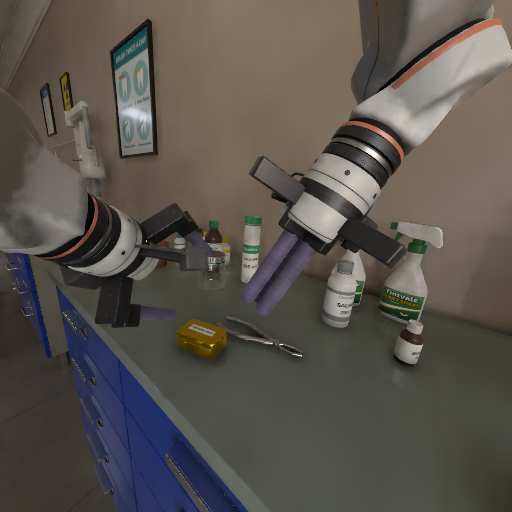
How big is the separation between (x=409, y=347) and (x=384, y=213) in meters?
0.364

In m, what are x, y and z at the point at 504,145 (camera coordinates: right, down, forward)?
(0.507, -0.226, 0.415)

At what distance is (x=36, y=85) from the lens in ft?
7.556

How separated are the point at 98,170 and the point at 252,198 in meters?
1.255

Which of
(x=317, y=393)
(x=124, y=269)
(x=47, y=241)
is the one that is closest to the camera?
(x=47, y=241)

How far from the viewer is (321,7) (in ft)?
1.843

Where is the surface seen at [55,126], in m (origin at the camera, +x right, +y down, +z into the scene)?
(-2.099, -1.355, 2.128)

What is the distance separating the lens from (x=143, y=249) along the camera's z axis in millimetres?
210

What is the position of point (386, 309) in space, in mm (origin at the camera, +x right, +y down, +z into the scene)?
(311, 127, 484)

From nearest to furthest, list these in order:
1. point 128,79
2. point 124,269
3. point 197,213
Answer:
point 124,269
point 197,213
point 128,79

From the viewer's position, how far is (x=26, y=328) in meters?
1.621

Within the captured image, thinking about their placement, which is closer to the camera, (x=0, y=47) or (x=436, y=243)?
(x=436, y=243)

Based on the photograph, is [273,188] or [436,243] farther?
[436,243]

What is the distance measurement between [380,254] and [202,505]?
0.315 m

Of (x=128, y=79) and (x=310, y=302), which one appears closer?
(x=310, y=302)

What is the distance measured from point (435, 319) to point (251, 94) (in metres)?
0.898

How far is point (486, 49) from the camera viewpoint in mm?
125

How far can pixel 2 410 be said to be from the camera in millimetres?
1032

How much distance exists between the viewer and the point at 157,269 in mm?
674

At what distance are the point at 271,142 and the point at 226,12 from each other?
0.508m

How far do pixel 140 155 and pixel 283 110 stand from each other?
3.117 ft

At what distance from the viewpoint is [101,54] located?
51.95 inches

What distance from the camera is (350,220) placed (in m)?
0.171
